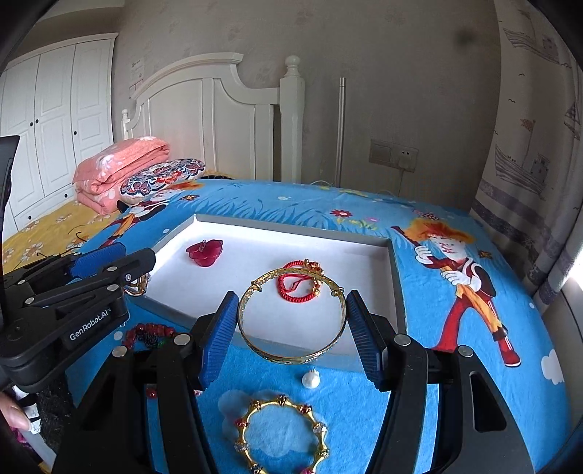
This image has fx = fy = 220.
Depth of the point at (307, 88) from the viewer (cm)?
Approximately 71.1 cm
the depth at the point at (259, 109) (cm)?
Approximately 78.6 cm
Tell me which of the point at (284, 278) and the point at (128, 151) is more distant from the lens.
The point at (128, 151)
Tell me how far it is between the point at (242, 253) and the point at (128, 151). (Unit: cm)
Approximately 108.6 cm
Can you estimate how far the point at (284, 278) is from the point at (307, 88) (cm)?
Approximately 77.6 cm
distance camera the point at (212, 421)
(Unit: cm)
Approximately 11.9 cm
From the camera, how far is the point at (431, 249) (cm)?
Approximately 31.0 cm
